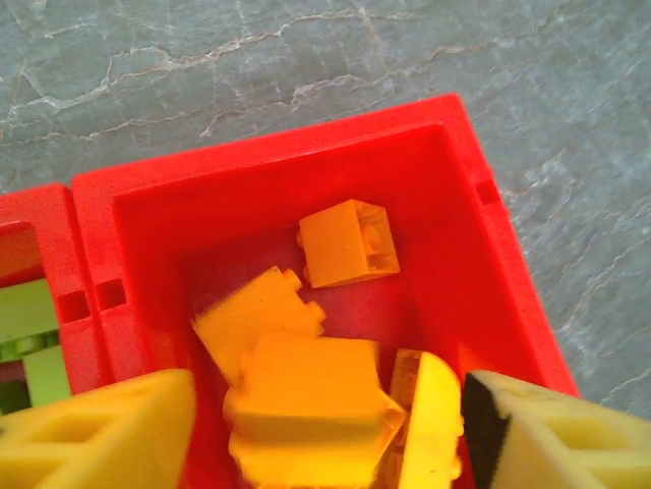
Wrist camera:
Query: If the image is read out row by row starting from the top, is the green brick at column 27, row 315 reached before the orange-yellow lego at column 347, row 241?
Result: no
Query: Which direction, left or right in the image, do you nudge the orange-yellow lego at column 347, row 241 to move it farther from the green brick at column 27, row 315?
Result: right
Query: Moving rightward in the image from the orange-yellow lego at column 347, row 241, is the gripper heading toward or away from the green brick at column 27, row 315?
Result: away from
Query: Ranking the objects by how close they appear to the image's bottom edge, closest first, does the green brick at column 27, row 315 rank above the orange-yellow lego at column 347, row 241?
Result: yes
